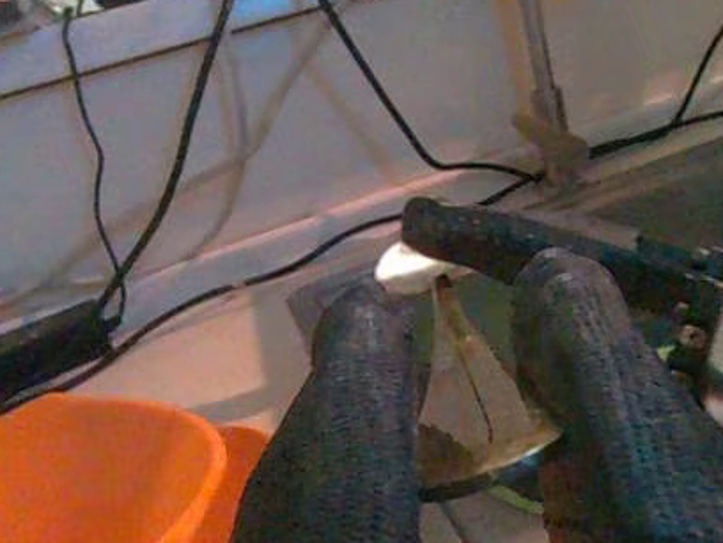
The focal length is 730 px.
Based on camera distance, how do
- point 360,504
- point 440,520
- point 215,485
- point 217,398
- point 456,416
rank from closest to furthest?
1. point 360,504
2. point 456,416
3. point 215,485
4. point 440,520
5. point 217,398

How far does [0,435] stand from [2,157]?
0.284m

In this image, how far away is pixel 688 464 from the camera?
6.1 cm

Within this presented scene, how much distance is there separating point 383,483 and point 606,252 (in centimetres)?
12.1

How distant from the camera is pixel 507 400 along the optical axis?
9.5cm

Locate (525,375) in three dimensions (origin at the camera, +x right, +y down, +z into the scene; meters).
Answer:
(0.022, 0.014, 0.096)

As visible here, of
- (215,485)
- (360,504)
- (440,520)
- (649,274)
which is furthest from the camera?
(440,520)

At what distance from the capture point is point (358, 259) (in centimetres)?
58.3

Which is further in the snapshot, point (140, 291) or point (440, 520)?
point (140, 291)

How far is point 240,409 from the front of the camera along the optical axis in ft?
1.372

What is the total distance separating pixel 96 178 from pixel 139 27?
0.381 feet

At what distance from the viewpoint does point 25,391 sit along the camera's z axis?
1.728 feet

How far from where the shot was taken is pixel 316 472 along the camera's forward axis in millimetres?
64

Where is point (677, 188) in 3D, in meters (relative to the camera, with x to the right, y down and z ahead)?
(0.269, -0.069, 0.583)

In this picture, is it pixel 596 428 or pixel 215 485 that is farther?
pixel 215 485

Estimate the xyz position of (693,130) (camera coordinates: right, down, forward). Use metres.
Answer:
(0.320, -0.135, 0.659)

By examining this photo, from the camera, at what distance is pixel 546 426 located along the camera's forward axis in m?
0.083

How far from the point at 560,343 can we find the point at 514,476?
16mm

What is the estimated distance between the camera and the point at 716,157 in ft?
1.945

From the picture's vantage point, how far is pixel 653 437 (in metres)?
0.063

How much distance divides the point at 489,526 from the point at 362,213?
0.387 metres

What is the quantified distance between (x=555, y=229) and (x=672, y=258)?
0.099 ft

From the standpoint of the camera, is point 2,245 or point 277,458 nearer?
point 277,458
